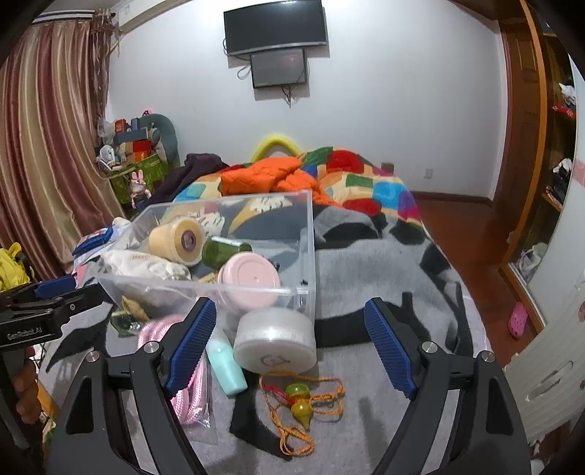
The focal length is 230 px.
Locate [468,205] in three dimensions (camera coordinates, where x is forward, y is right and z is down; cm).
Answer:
(166.6, 175.3, -36.3)

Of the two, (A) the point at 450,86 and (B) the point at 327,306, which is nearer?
(B) the point at 327,306

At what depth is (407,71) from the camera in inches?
45.68

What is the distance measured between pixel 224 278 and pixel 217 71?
71.83 inches

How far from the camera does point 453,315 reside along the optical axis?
0.197 meters

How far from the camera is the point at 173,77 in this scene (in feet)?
4.324

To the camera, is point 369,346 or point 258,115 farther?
point 258,115

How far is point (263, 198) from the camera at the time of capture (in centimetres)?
28.8

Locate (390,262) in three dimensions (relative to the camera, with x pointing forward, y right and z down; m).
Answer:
(0.253, 0.123, 0.024)

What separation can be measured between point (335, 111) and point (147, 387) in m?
1.793

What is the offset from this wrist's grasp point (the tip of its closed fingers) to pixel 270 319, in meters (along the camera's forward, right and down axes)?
(0.024, -0.014, 0.018)

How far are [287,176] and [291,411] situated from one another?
1.617 feet

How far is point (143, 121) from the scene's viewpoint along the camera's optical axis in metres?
1.406

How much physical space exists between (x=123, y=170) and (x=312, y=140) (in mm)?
1518

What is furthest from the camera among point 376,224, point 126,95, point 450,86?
point 126,95

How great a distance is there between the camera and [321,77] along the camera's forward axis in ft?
4.302

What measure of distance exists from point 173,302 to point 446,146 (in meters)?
2.143

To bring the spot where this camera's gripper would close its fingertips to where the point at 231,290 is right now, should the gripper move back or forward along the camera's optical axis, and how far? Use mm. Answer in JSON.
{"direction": "forward", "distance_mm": 36}

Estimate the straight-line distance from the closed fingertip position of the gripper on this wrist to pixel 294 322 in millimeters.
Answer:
32

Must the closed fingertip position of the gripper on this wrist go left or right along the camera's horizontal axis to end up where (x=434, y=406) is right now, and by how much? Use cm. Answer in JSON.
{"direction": "right", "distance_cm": 4.1}

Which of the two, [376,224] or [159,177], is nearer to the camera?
[376,224]

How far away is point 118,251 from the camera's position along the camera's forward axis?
21.4cm

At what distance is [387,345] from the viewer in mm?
80

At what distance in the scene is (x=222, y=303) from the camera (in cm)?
17.9

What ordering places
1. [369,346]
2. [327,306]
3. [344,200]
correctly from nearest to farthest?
[369,346] → [327,306] → [344,200]

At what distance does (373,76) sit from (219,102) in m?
1.202

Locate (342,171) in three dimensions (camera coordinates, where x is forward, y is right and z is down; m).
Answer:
(0.818, 0.207, -0.273)
